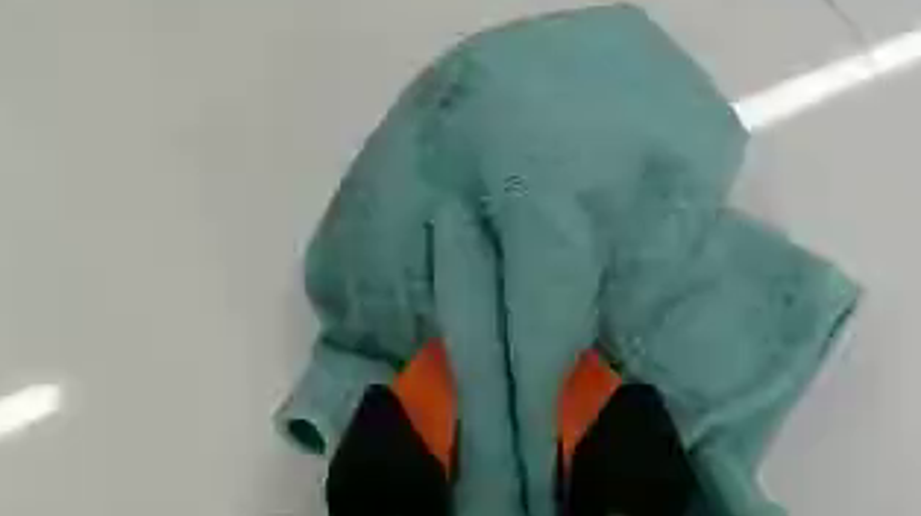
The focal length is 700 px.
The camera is 8.4 inches above the table.
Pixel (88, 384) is 0.0 inches above the table.
